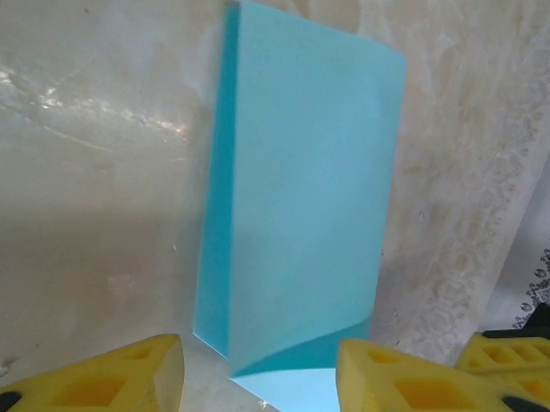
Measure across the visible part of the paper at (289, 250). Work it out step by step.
True size ~ 12.3 cm
Opposite edges: (270, 401), (318, 24)
Size in pixels = sqrt((318 - 270)**2 + (401 - 24)**2) = 380 px
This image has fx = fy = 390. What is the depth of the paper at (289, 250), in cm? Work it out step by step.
Depth = focal length * true size / size in pixels = 390 * 12.3 / 380 = 12.6 cm
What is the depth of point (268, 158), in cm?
11.4
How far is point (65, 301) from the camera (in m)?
0.088
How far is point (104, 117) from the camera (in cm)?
8.1
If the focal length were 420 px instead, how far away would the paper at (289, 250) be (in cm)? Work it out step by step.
Depth = focal length * true size / size in pixels = 420 * 12.3 / 380 = 13.6 cm
